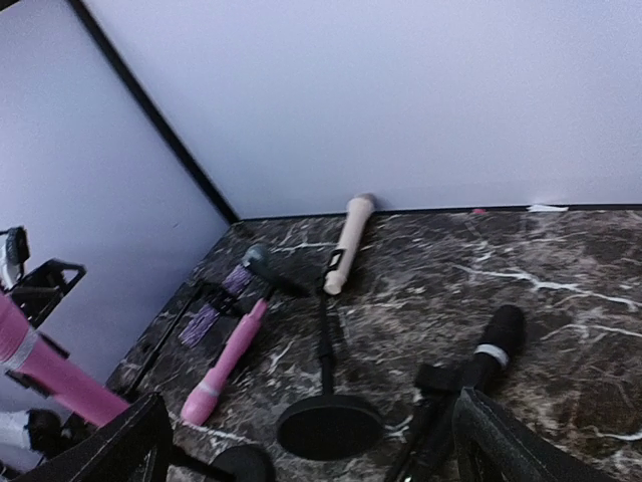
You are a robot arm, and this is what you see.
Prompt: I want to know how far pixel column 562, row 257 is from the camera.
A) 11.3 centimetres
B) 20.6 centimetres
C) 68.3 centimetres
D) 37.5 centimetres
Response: D)

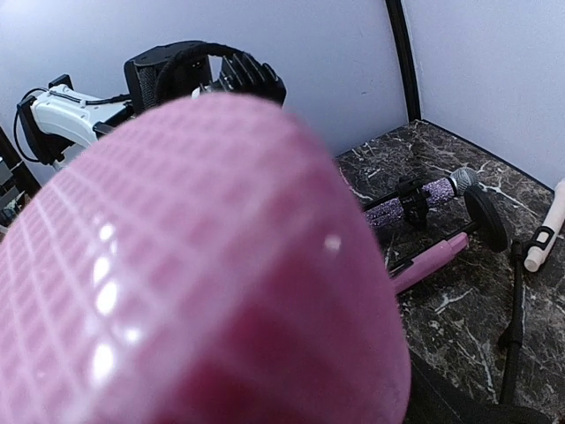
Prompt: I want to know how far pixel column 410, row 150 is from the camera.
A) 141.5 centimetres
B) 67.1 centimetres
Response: B)

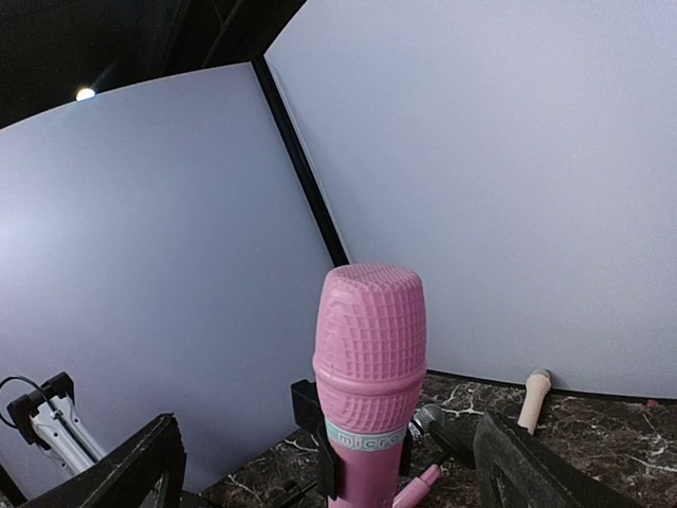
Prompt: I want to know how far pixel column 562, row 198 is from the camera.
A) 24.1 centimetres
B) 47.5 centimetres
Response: B)

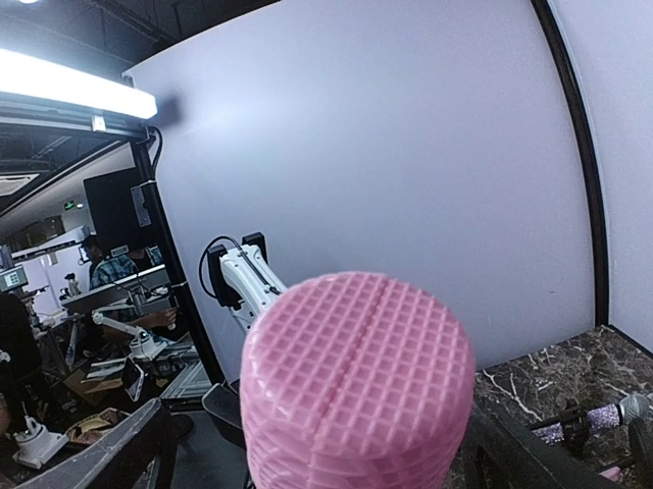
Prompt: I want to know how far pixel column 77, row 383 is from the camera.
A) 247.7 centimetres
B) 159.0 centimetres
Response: A)

